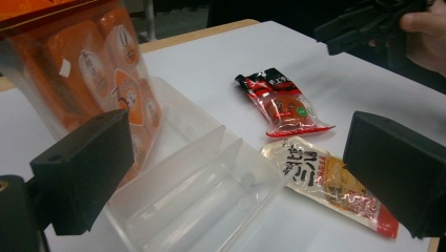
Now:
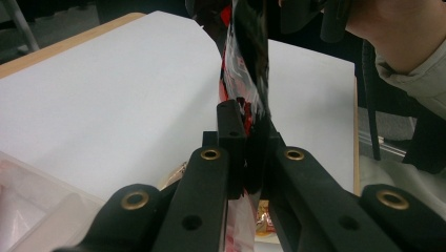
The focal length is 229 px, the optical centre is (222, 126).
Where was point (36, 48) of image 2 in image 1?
[152, 36]
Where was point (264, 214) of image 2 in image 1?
[347, 195]
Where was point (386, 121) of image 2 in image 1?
out of view
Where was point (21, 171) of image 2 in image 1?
[185, 106]
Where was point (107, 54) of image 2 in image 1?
[230, 46]
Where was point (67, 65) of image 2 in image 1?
[201, 49]
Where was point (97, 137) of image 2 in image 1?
[219, 103]
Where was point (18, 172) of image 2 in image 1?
[181, 107]
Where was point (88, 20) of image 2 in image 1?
[195, 20]
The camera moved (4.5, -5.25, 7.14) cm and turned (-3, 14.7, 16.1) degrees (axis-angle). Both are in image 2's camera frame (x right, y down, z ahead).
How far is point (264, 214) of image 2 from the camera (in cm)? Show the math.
Match in image 1: (347, 195)
Lens distortion: small
With the camera's turn undone = (347, 195) rotated by (3, -14.7, -16.1) degrees = (289, 151)
Disparity in y = 151 - 214 = -63 px
Pixels from centre = 151 - 126 = 25 px
Depth = (focal length * move down - pixels from centre * move ahead) / disparity = (229 * (-5.25) - 25 * 7.14) / (-63) = (-1202.25 - 178.5) / (-63) = -1380.75 / (-63) = 21.9 cm
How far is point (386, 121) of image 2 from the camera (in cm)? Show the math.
Match in image 1: out of view, so can't triangulate
Depth by eye ~ 139.7 cm
